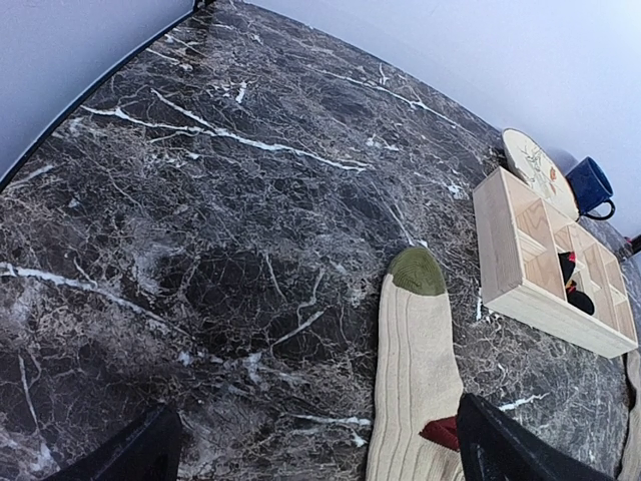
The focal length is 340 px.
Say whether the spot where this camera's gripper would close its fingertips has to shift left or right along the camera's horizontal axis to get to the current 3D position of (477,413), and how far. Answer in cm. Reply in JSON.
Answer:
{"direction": "right", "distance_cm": 4.4}

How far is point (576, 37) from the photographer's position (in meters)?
0.381

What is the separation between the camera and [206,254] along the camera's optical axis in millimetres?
231

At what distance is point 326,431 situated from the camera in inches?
7.79

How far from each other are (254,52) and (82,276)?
33.2 cm

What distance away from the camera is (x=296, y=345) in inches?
8.74

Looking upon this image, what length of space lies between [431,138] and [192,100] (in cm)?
29.8

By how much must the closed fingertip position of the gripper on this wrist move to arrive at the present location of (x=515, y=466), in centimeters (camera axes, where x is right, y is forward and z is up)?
(4.4, -3.5, 0.2)

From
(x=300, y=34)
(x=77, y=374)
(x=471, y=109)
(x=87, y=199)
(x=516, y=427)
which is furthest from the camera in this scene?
(x=471, y=109)

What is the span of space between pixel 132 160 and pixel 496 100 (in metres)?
0.586

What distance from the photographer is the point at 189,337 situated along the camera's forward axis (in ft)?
0.652

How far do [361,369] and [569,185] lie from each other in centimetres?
56.0

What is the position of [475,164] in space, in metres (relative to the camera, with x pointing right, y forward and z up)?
(0.229, 0.436, 0.107)

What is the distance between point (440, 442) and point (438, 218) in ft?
0.722

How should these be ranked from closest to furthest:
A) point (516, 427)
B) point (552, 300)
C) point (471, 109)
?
point (516, 427) → point (552, 300) → point (471, 109)

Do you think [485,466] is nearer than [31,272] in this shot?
Yes

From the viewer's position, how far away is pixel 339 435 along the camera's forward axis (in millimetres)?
199

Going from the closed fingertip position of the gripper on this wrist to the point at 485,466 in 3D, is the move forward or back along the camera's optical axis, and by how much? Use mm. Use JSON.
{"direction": "back", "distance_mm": 18}

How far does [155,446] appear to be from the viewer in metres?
0.074

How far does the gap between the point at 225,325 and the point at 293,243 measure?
8.4cm

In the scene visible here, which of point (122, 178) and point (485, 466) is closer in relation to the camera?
point (485, 466)

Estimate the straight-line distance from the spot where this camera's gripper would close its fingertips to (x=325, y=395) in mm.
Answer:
127

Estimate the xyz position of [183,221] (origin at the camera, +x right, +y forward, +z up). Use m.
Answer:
(-0.092, 0.236, 0.014)

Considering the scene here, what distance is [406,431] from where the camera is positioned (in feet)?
0.687

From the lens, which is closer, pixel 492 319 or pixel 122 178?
pixel 122 178

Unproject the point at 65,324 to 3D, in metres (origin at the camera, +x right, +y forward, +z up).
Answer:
(-0.152, 0.170, -0.051)

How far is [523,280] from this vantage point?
10.40 inches
